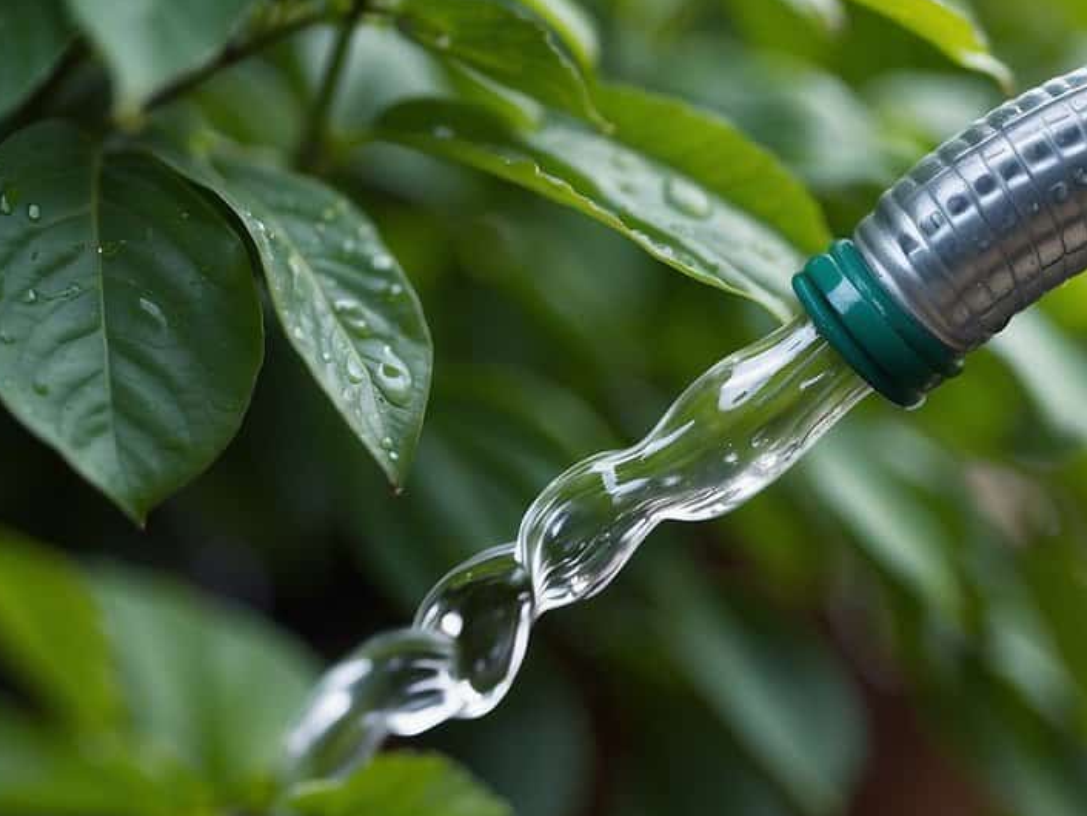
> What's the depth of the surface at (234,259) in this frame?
Around 42.9 cm.
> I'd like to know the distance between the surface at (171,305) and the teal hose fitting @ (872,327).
Roughly 11.4 cm.
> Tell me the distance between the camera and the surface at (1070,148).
Roughly 40.9 cm.
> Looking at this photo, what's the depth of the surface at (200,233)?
43.2 cm or so.
